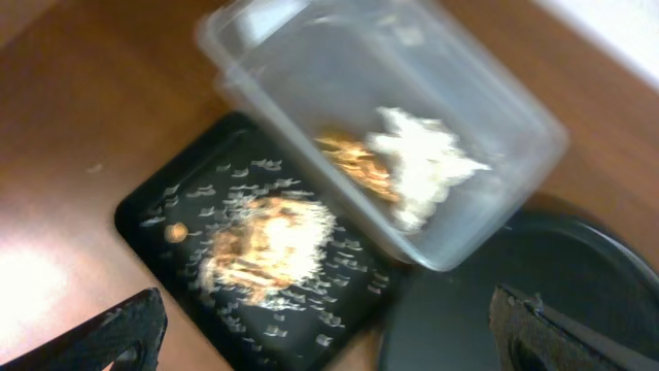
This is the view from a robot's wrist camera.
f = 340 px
### How much left-right adjustment before the fingers are lined up with the shallow black tray near x=234, y=144?
Left 114 mm.

### How far is it, along the gripper's heading, from the fingertips to the shallow black tray near x=234, y=144?
306 mm.

